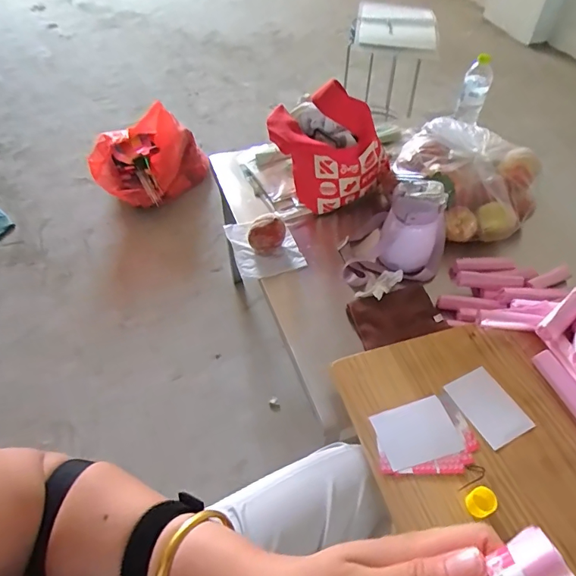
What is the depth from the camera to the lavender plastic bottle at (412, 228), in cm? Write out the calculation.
Edge pixels: (411, 181), (411, 274)
Actual size across the line of sight ≈ 17.9 cm
Size in pixels = 274 - 181 = 93 px
Focal length ≈ 440 px
Distance = focal length · actual size / size in pixels = 440 · 17.9 / 93 = 84.7 cm
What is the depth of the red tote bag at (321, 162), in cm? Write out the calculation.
Edge pixels: (314, 92), (363, 196)
Actual size across the line of sight ≈ 25.3 cm
Size in pixels = √((363 - 314)² + (196 - 92)²) = 115 px
Distance = focal length · actual size / size in pixels = 440 · 25.3 / 115 = 96.8 cm
